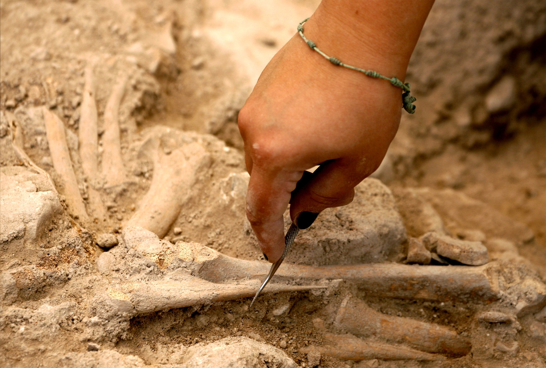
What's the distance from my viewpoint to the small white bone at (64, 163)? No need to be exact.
376 mm
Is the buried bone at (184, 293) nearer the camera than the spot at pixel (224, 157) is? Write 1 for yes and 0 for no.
1
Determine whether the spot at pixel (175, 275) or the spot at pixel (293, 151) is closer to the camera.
The spot at pixel (293, 151)
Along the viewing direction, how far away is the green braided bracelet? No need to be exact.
278 mm
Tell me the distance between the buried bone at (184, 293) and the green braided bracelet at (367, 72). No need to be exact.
136 mm
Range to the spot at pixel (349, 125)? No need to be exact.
275 mm
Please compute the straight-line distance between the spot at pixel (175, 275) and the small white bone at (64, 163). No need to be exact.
109 mm
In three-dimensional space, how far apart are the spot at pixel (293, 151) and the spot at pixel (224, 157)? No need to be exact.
145 mm
